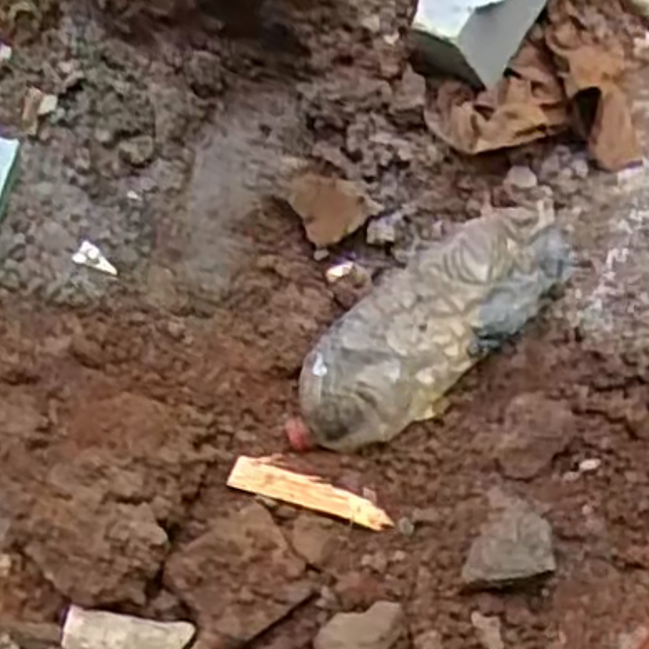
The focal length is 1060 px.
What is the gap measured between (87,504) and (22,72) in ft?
1.841

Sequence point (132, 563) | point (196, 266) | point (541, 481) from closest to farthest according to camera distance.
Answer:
point (132, 563), point (541, 481), point (196, 266)

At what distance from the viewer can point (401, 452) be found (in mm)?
946

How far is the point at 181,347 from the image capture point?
103.0 cm

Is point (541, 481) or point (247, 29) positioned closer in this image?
point (541, 481)

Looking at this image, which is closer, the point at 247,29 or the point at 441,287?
the point at 441,287

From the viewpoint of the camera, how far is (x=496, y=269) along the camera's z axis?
97.5cm

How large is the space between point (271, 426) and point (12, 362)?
251mm

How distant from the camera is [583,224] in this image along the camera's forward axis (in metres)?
1.070

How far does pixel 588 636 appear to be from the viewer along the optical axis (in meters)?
0.865

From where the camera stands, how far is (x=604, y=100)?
1083 millimetres

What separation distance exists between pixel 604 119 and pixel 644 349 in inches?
10.56

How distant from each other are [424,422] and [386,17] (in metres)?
0.479

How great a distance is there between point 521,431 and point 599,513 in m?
0.105

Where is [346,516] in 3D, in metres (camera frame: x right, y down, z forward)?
(0.019, 0.166, 0.916)

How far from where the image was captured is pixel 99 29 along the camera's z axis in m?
1.171

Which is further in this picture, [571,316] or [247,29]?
[247,29]

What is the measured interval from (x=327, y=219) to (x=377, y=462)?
0.823 feet

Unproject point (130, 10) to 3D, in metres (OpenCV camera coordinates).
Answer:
(-0.205, -0.336, 1.160)

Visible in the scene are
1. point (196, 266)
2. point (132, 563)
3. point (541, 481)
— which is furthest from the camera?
point (196, 266)

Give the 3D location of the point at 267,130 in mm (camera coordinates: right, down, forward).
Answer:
(-61, -213, 1175)

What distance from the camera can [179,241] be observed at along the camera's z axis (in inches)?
43.74

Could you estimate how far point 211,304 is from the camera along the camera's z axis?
106.7 centimetres
